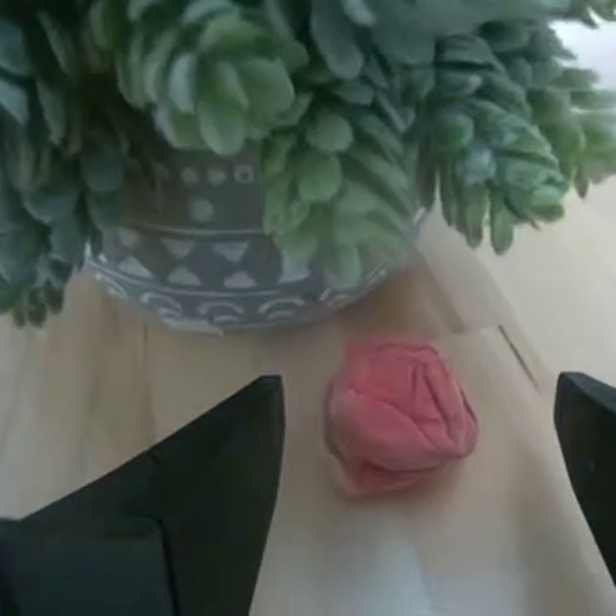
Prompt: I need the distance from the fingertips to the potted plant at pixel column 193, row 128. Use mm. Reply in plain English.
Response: Distance from the fingertips to the potted plant at pixel column 193, row 128: 67 mm.

